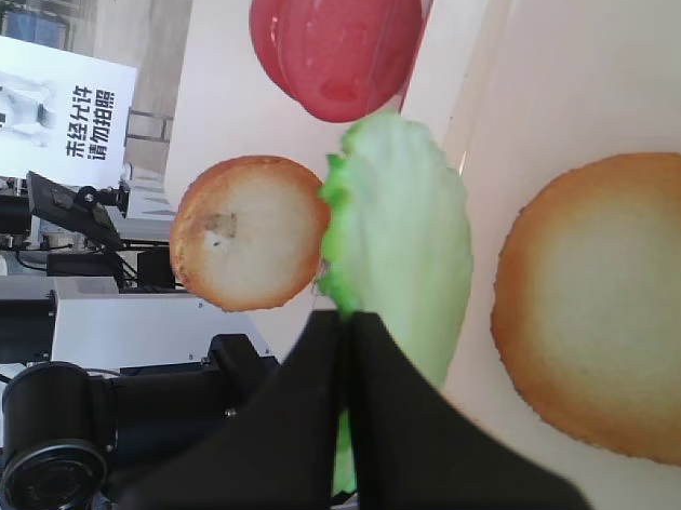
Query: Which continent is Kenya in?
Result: Kenya is in Africa.
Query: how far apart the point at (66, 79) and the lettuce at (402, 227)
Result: Approx. 257.2 cm.
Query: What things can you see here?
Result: There are two round bread-like pieces, a green lettuce leaf, a red object, a black gripper, other robot equipment and a sign with Chinese writing.
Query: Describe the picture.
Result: A black robot gripper holds a green lettuce leaf above a pale surface with bun halves on it, while a robot arm and a sign are visible off to the left.
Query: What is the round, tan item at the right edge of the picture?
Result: A bun half
